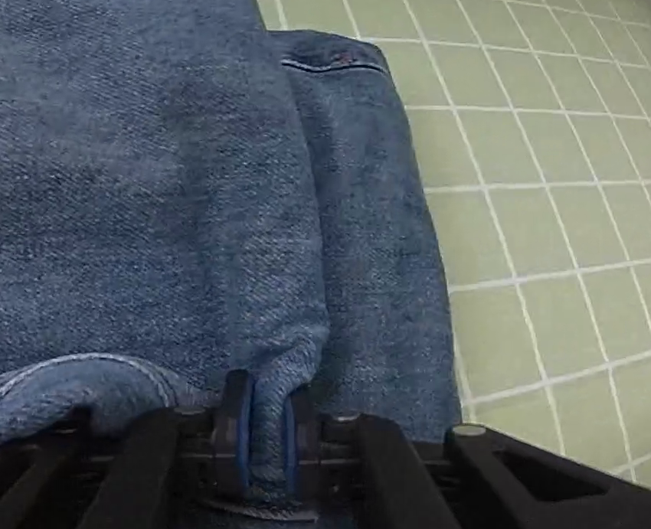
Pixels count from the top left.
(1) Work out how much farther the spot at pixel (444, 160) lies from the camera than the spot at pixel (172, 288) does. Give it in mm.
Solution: 127
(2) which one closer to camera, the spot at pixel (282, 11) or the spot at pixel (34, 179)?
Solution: spot at pixel (34, 179)
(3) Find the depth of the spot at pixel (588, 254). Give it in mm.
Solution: 255
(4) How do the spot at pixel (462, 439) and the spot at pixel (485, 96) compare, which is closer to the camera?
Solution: spot at pixel (462, 439)
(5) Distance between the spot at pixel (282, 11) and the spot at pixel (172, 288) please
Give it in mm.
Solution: 201
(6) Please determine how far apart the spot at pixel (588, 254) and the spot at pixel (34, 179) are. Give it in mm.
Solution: 237
